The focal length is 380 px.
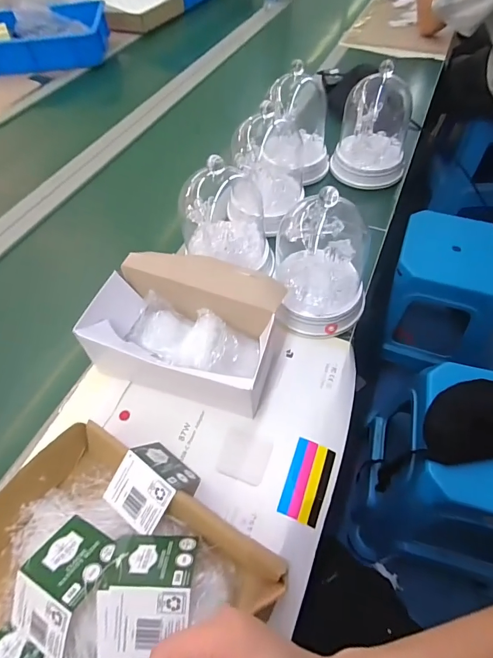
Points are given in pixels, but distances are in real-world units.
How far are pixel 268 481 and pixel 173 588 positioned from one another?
15.1 cm

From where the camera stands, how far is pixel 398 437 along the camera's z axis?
976mm

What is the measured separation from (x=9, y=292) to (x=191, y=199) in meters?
0.417

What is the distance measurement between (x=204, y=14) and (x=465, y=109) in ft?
3.753

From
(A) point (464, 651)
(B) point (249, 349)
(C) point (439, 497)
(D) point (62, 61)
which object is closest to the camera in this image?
(A) point (464, 651)

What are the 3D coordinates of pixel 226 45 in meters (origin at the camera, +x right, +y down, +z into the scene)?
(-0.065, -0.943, 1.209)

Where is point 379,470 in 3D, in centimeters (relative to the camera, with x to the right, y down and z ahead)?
(33.2, 34.8, 94.8)

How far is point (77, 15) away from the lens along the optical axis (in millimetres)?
1202

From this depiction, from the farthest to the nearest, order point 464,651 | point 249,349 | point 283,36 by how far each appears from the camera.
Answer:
point 283,36
point 249,349
point 464,651

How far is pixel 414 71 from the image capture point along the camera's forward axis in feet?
3.643

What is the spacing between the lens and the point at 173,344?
53.5 centimetres

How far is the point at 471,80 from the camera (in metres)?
1.284

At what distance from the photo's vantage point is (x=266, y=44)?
52.19 inches

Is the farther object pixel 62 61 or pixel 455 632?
pixel 62 61

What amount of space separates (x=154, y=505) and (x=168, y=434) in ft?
0.338

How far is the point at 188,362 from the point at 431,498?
21.11 inches

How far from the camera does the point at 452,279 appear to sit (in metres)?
1.008

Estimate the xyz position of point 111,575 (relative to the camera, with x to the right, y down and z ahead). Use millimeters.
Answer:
(-121, 221, 365)

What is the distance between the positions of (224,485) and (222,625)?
0.243 meters

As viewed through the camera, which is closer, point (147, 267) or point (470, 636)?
point (470, 636)

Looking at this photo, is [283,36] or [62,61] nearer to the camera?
[62,61]

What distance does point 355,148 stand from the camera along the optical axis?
73.9 cm

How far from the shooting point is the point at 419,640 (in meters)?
0.285
